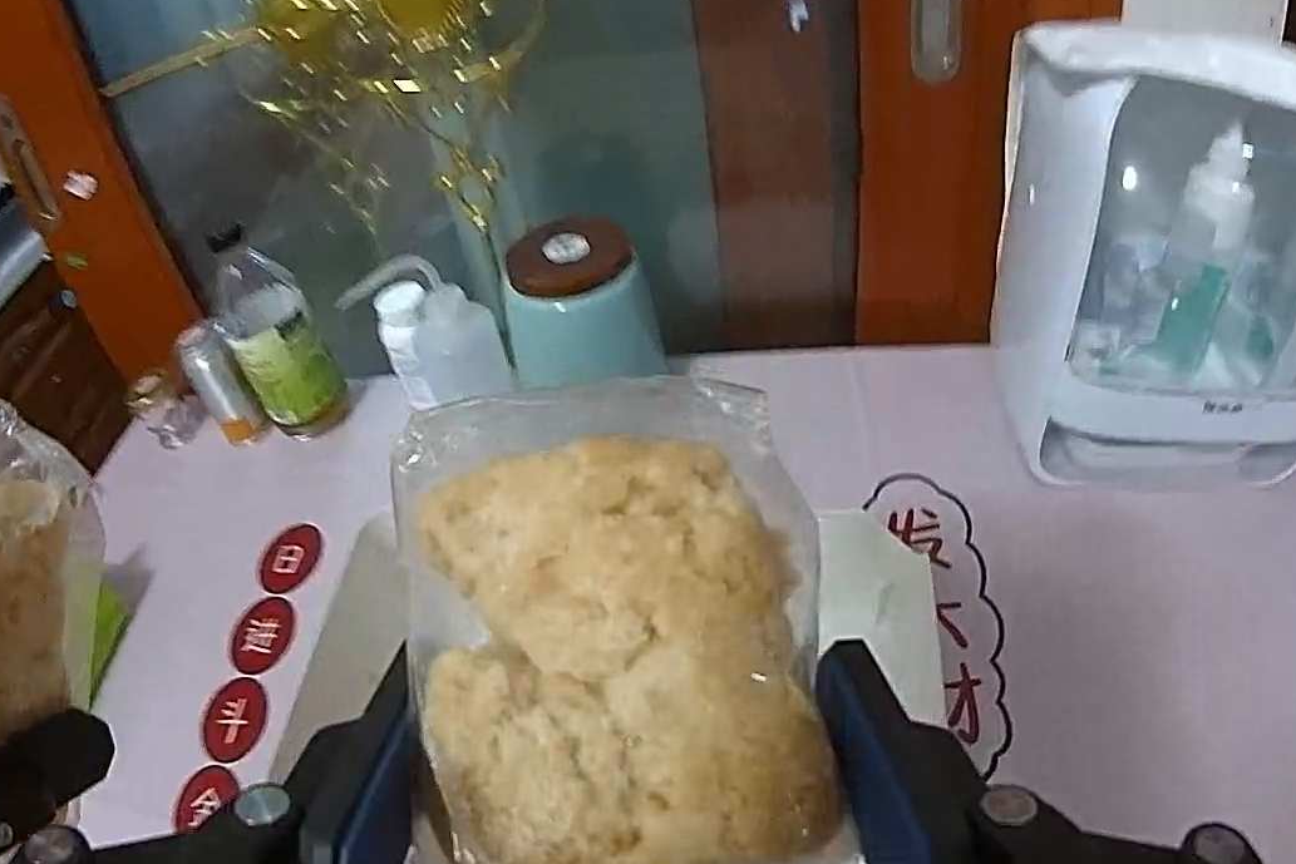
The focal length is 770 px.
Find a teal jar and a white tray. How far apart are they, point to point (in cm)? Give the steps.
Teal jar: pixel (581, 319), depth: about 49.1 cm
White tray: pixel (882, 582), depth: about 40.6 cm
Gap in the image plane: about 23.4 cm
Depth gap = 49.1 - 40.6 = 8.5 cm
Straight-line distance = sqrt(gap in the image plane^2 + depth gap^2) = sqrt(23.4^2 + 8.5^2) = 24.9 cm
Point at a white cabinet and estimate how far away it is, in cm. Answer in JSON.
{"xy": [1196, 256], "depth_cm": 34.5}
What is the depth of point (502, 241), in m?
0.591
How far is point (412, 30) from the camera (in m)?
0.462
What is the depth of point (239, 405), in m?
0.598
